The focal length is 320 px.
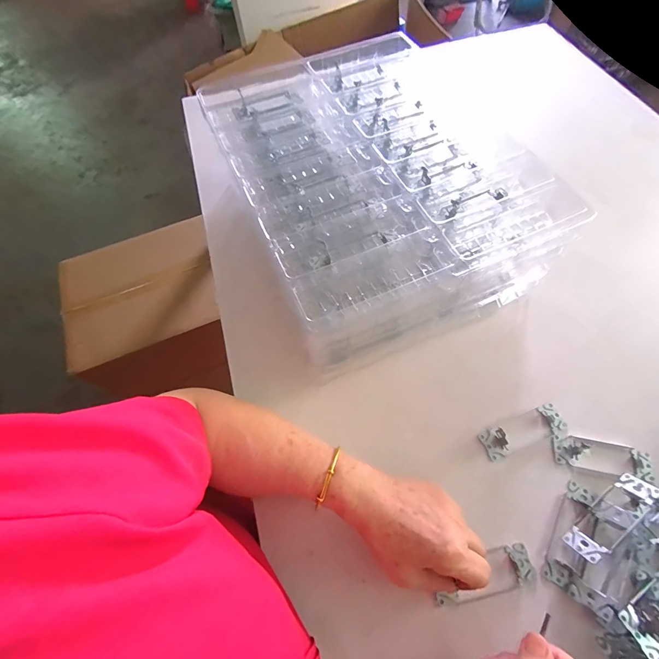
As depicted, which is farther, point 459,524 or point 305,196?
point 305,196

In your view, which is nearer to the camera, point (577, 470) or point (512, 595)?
point (512, 595)

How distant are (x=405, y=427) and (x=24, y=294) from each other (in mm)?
2087

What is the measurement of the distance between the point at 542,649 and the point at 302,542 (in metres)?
0.221

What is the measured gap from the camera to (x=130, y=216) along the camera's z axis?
1.718 m

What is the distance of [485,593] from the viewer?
1.058 ft

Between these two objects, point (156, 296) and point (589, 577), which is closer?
point (589, 577)

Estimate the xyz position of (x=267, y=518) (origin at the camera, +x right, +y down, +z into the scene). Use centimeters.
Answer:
(-7.0, 21.5, 36.1)

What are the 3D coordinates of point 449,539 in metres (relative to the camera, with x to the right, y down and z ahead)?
(0.104, 0.181, 0.274)

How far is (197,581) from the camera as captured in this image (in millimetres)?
202

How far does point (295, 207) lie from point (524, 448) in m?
0.400

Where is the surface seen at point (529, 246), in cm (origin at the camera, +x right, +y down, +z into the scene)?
(23.1, -9.6, 36.7)

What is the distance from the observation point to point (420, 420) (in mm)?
394

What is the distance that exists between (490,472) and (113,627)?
0.366 meters

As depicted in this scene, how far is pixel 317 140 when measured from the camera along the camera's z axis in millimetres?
442

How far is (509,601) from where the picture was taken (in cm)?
32.3

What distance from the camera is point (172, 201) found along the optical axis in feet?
5.710

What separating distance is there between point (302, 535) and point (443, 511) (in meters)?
0.154

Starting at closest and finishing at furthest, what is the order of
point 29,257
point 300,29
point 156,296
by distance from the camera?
1. point 156,296
2. point 300,29
3. point 29,257

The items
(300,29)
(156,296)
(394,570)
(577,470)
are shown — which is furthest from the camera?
(300,29)

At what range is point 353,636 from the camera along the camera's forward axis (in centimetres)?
32.0

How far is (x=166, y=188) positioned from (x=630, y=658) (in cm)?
209.2

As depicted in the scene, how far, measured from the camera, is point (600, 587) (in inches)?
12.30
